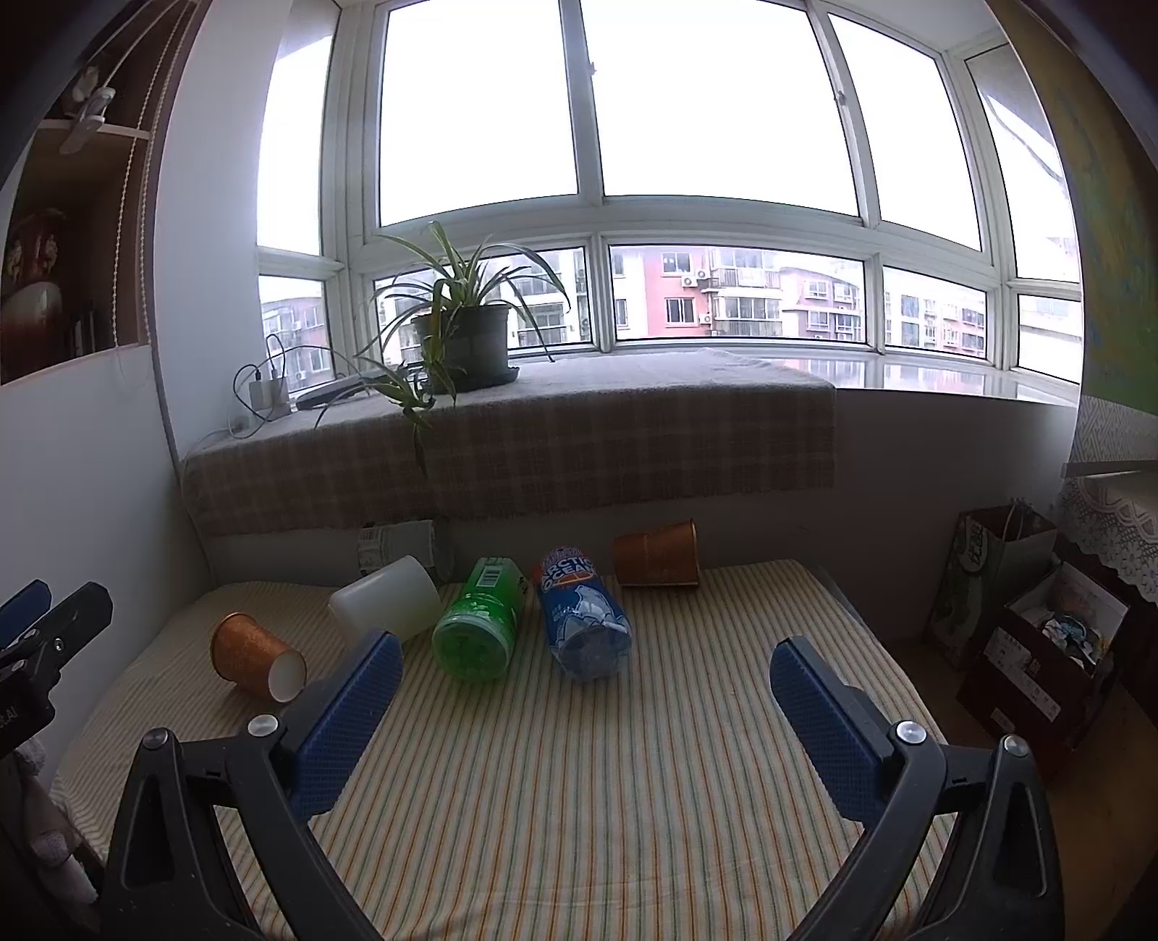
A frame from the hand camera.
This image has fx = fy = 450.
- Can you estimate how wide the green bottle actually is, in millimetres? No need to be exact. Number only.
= 60
